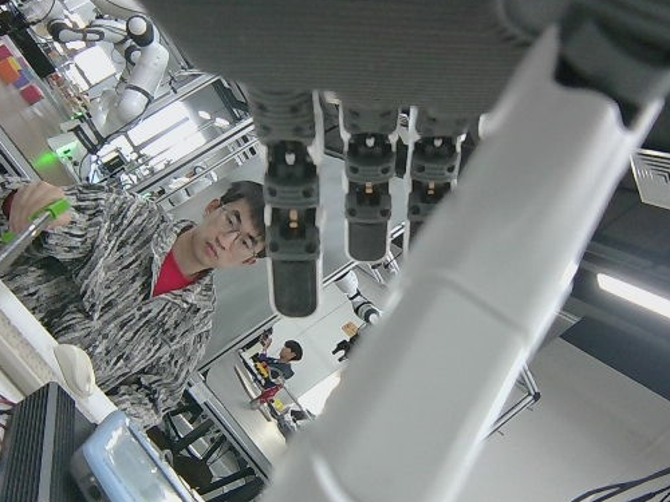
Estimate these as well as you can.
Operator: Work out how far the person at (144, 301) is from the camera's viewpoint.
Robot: 1535 millimeters
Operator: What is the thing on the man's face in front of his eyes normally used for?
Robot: Glasses are normally used to help someone see more clearly.
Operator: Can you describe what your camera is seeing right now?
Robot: A tilted view of a robotics lab shows black robotic fingers and a blurry white bar up close, a man in glasses on the left, another person farther back, and a white robot arm in the upper left.
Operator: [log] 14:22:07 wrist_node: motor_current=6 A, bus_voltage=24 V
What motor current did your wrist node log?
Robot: The wrist node logged a motor current of 6 A.
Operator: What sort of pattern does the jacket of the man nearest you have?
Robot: Mottled, streaky grey and black
